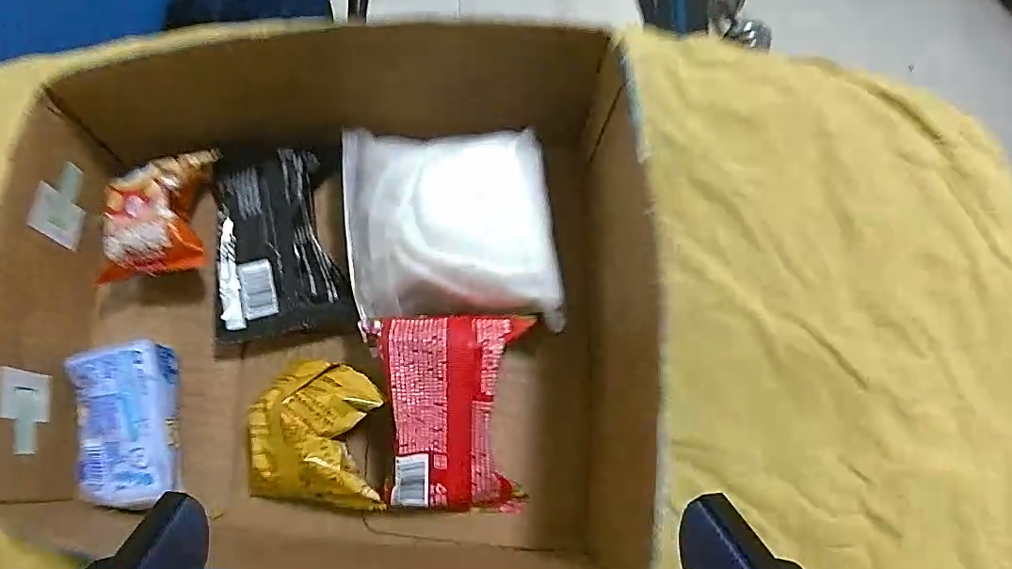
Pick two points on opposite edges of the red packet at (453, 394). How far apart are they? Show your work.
True span ≈ 9.6 cm
Edges: (453, 316), (453, 511)
Span in pixels = 511 - 316 = 195 px
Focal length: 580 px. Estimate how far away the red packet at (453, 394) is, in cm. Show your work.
Distance from the camera = focal length × true span / span in pixels = 580 × 9.6 / 195 = 28.6 cm
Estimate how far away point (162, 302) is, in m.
0.343
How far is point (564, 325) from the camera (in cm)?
29.3
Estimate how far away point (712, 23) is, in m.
1.199
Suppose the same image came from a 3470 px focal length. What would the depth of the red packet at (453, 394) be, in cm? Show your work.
Distance from the camera = focal length × true span / span in pixels = 3470 × 9.6 / 195 = 170.8 cm
